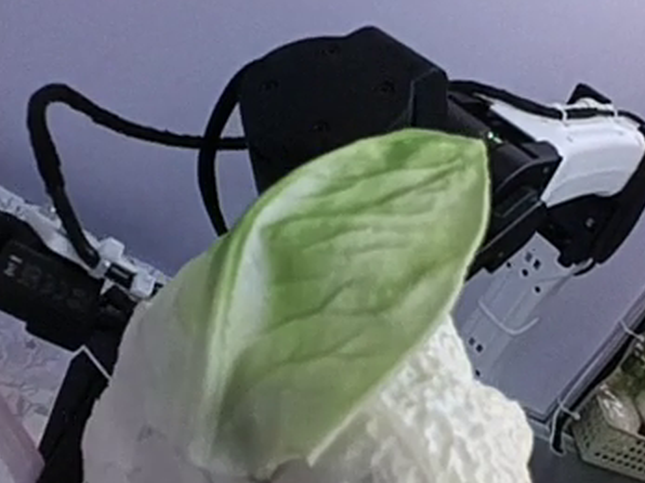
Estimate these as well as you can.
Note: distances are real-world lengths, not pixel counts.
the spot at (409, 65) / the spot at (348, 370) distance: 14.6 cm
the spot at (417, 275) to the spot at (99, 149) dist: 81.2 cm
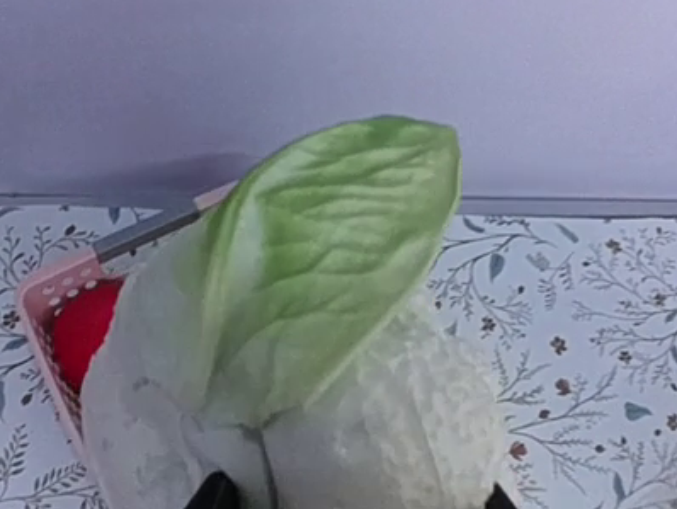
the spot at (210, 457) / the spot at (223, 82) distance: 35.9 cm
the spot at (375, 268) to the spot at (300, 346) dist: 1.7 cm
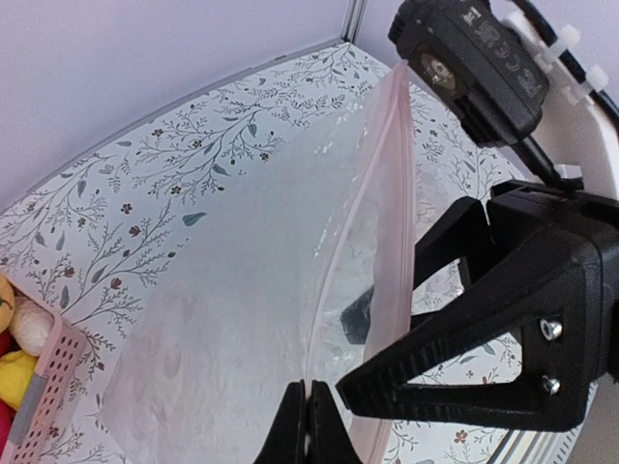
the spot at (515, 278) / the spot at (469, 106) distance: 5.6 cm
the spot at (299, 244) to the spot at (239, 430) dist: 25.5 cm
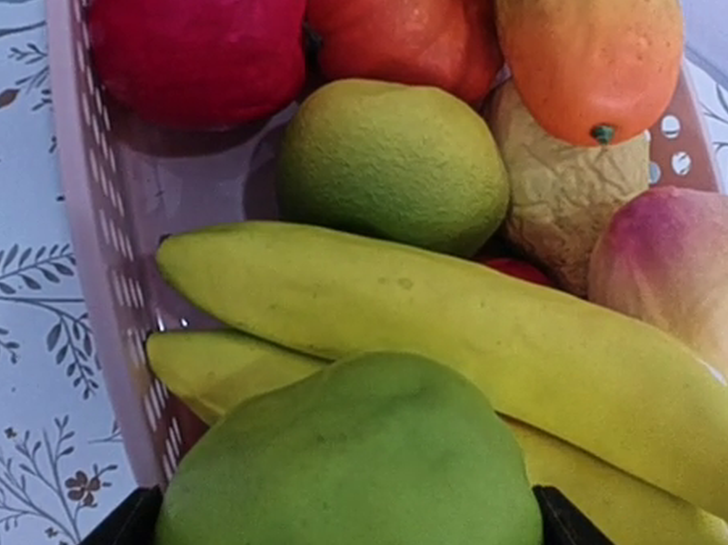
the spot at (163, 408) / the spot at (167, 183) distance: 8.6 cm
the spot at (33, 137) to the spot at (49, 128) dist: 0.7 cm
